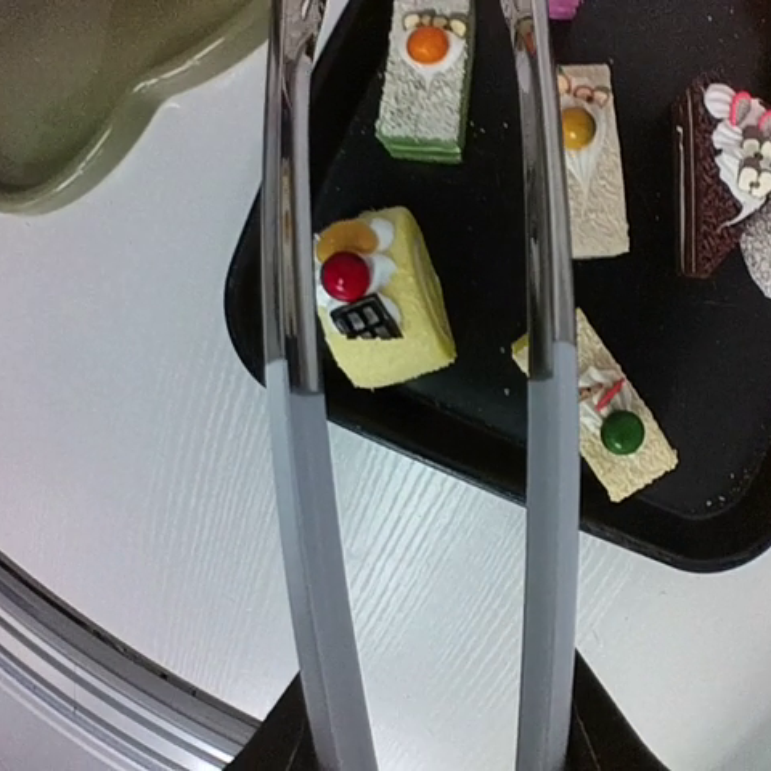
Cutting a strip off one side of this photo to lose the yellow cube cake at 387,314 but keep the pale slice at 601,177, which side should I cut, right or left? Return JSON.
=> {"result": "left"}
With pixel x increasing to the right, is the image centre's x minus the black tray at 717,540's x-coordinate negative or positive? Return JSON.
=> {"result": "negative"}
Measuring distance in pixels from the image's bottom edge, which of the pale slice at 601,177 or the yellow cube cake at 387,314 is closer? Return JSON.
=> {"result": "the yellow cube cake"}
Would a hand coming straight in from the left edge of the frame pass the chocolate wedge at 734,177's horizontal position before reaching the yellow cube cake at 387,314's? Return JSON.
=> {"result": "no"}
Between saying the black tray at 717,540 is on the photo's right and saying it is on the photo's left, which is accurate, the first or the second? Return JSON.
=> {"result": "the first"}
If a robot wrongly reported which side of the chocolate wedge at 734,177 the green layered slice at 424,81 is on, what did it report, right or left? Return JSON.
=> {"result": "right"}
